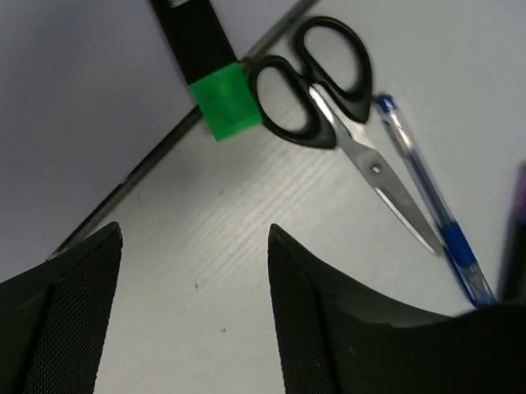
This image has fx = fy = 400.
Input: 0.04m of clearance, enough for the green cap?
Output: Yes.
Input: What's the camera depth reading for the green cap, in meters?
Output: 0.196
